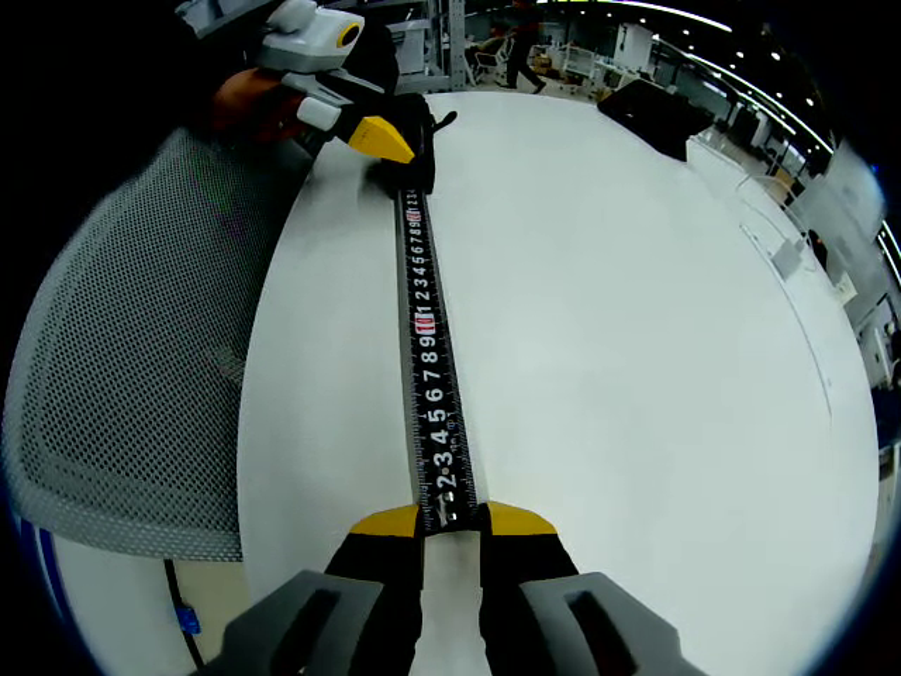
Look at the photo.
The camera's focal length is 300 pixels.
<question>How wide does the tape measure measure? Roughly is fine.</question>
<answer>24 mm</answer>
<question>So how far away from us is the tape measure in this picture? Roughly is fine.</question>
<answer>125 mm</answer>
